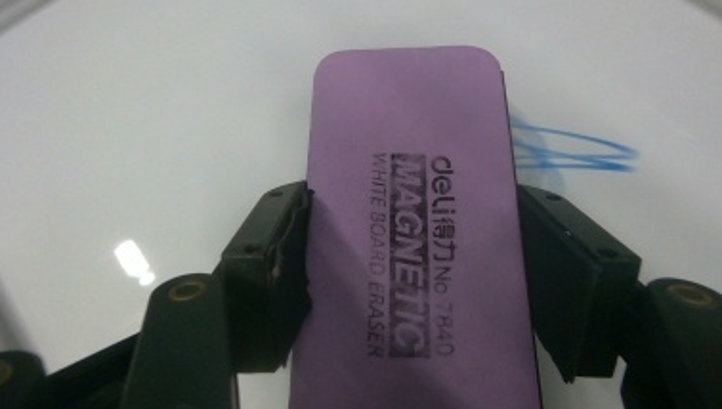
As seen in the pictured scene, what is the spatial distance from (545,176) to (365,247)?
2.80 inches

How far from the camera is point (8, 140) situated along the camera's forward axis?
0.494 feet

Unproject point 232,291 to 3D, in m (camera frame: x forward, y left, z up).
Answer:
(0.069, 0.021, -0.014)

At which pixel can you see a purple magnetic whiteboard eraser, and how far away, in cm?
[423,253], 8.3 cm

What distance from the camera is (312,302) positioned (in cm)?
8.4

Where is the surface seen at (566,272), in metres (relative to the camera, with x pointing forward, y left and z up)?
(0.071, -0.035, -0.012)

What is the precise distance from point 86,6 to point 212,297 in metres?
0.168

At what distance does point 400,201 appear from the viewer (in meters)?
0.087

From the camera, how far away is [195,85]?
0.150 m

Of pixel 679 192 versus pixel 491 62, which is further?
pixel 679 192

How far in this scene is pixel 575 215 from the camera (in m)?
0.079

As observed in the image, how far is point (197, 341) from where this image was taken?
55mm

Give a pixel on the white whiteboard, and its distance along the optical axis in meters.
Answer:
(155,109), 0.148 meters

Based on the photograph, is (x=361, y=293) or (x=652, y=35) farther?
(x=652, y=35)

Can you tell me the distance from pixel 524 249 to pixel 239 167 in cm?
9.3

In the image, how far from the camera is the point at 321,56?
0.149 m

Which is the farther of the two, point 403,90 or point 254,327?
point 403,90

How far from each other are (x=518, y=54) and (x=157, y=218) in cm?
13.3

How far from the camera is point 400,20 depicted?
15.1 centimetres
